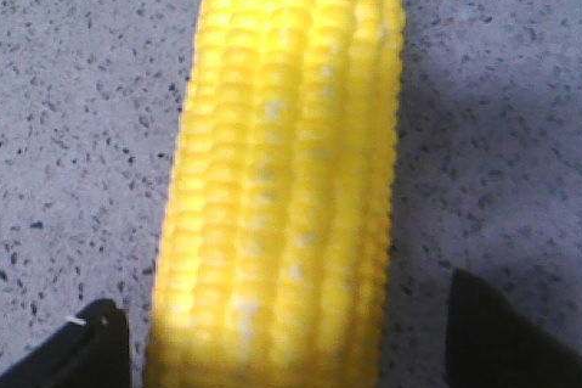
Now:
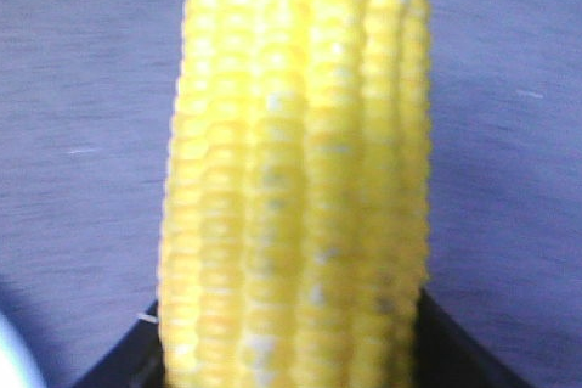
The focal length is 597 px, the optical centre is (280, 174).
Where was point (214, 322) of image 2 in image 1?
moved
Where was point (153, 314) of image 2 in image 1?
on the gripper
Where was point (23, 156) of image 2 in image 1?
out of view
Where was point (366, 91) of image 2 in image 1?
moved
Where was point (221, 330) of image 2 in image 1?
moved
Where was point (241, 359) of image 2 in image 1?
moved
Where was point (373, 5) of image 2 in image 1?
moved
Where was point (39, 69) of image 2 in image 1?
out of view
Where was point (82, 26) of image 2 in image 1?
out of view
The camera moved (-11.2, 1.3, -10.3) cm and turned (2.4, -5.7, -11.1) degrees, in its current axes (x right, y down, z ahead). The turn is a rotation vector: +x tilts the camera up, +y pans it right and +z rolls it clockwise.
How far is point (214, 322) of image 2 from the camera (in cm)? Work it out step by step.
Match in image 1: it moved, so can't triangulate
Estimated depth ≈ 8.4 cm
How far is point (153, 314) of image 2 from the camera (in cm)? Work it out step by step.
Match in image 1: it moves with the camera, so can't triangulate
Estimated depth ≈ 9.9 cm
